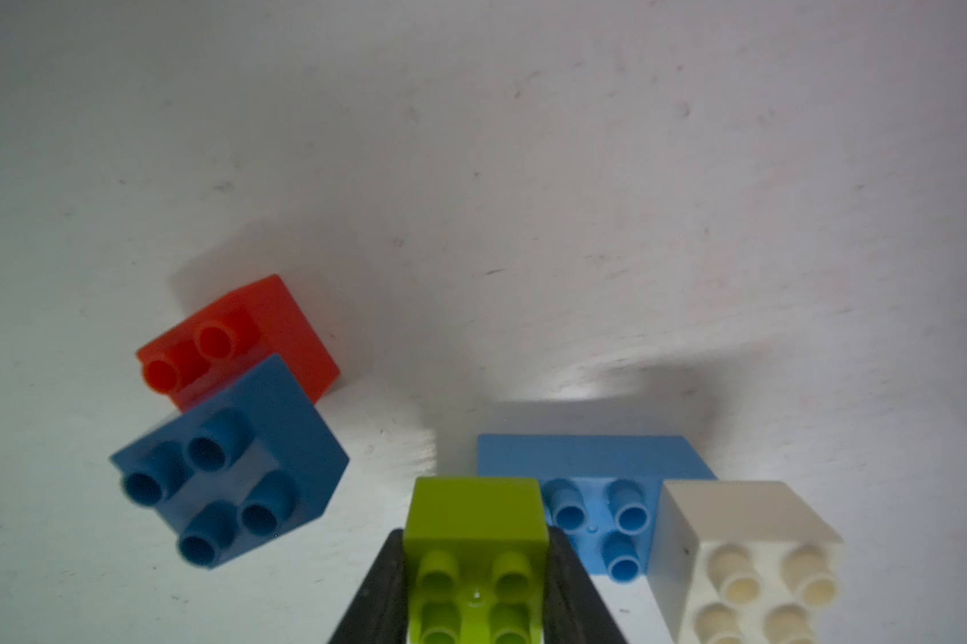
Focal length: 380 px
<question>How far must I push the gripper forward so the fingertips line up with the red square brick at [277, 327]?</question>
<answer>Around 0.018 m forward.</answer>
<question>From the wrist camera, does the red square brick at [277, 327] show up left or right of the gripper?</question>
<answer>Pretty sure it's left.</answer>
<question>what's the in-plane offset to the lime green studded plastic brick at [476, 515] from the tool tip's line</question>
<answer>Just 0.001 m left and 0.015 m up.</answer>
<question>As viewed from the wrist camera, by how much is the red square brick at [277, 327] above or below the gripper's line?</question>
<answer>Go 0.049 m up.</answer>
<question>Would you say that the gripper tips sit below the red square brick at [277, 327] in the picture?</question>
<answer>Yes.</answer>
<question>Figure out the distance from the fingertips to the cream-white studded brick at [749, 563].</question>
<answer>I estimate 0.058 m.</answer>
